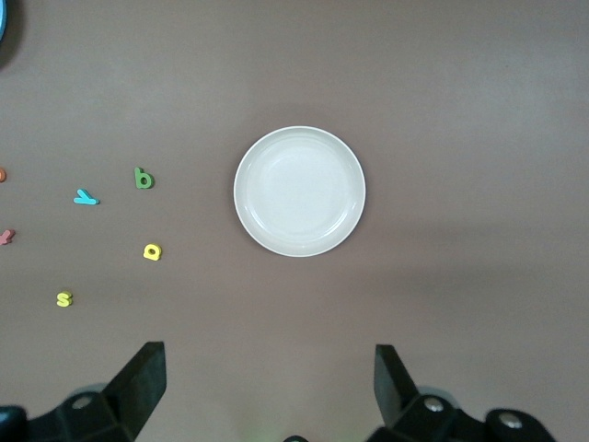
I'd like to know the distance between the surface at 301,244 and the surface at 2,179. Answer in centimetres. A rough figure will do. Roughly 48 centimetres.
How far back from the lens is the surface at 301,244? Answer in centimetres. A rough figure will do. 57 centimetres or so.
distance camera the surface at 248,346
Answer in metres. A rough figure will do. I'd estimate 0.61 metres.
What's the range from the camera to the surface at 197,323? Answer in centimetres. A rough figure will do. Approximately 61 centimetres.
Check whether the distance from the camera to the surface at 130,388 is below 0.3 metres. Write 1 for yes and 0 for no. 1
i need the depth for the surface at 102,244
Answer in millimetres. I'd say 579 millimetres.
